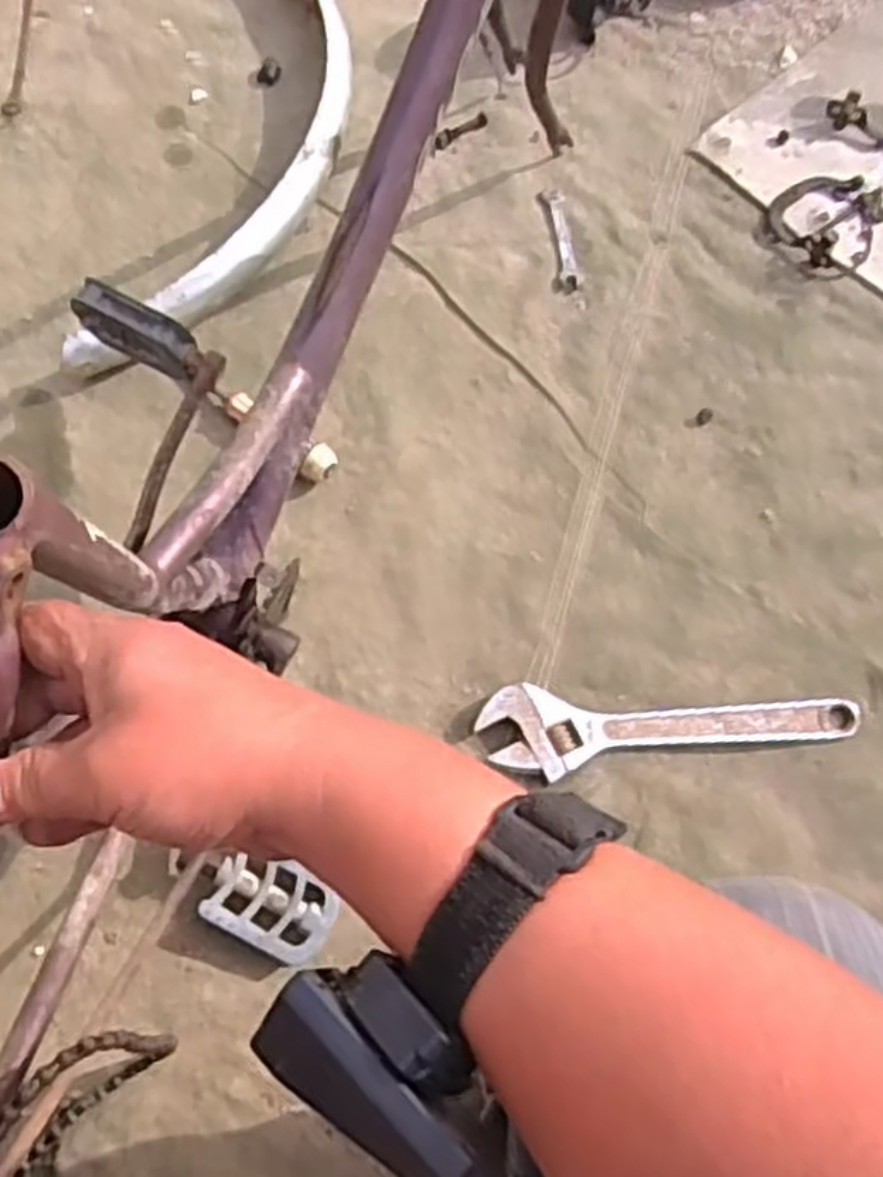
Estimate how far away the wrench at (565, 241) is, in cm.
95.2
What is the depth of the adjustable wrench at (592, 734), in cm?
78.6
